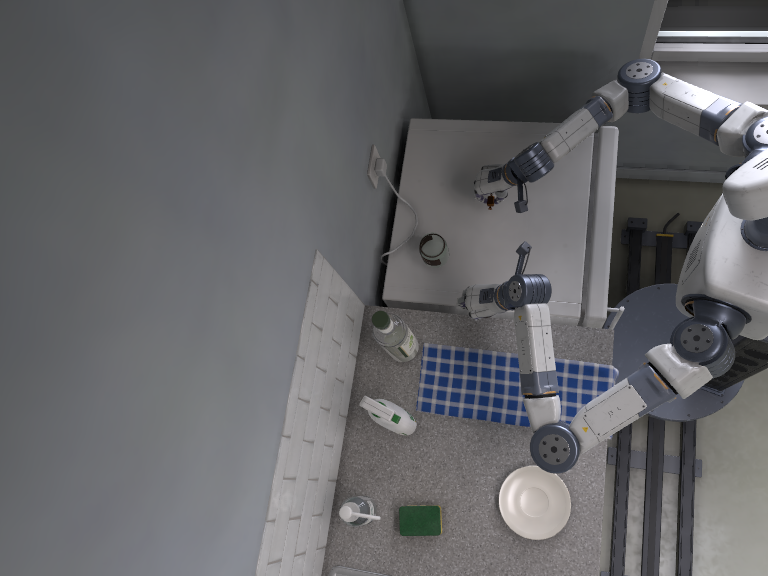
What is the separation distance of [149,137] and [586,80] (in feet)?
5.481

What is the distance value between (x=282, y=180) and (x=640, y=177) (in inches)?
74.94

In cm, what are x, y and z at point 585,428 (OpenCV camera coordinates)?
(39.2, 27.4, 129.8)

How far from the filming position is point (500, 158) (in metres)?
1.841

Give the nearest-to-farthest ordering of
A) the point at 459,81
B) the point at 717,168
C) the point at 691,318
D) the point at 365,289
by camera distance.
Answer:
the point at 691,318, the point at 365,289, the point at 459,81, the point at 717,168

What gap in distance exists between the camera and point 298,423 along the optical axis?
130.7cm

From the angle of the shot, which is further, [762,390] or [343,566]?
[762,390]

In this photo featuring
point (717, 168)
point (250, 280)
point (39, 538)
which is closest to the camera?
point (39, 538)

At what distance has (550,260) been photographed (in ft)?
5.680

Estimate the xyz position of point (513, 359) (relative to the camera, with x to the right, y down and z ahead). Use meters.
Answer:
(0.314, 0.173, 1.615)

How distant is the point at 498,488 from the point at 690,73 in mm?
1397

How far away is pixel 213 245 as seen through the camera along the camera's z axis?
3.010ft

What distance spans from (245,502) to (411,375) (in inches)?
25.27

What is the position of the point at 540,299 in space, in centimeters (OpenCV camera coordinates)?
(32.1, 2.4, 136.8)

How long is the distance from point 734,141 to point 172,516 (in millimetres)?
1276

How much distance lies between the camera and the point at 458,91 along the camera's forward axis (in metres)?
2.243

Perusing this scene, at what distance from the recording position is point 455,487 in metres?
1.559

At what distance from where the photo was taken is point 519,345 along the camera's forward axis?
137.6 centimetres

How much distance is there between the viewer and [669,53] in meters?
2.026

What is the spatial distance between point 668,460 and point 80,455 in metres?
2.121

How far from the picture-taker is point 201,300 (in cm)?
89.9

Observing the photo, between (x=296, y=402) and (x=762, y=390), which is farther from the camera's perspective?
(x=762, y=390)

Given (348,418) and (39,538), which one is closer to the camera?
(39,538)
